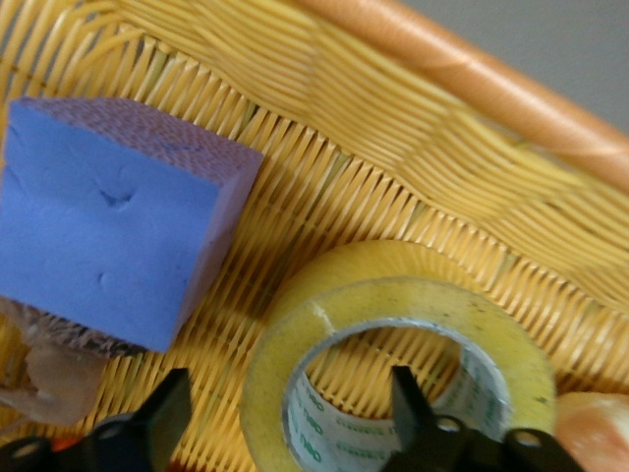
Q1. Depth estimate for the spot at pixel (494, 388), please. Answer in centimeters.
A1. 13.4 centimetres

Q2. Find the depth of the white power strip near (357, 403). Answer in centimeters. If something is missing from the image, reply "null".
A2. null

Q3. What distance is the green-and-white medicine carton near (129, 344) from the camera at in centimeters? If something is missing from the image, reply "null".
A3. null

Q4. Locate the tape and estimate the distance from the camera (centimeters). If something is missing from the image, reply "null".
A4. (393, 335), 17.5 centimetres

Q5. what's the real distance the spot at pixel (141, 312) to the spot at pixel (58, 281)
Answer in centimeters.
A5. 2.5 centimetres

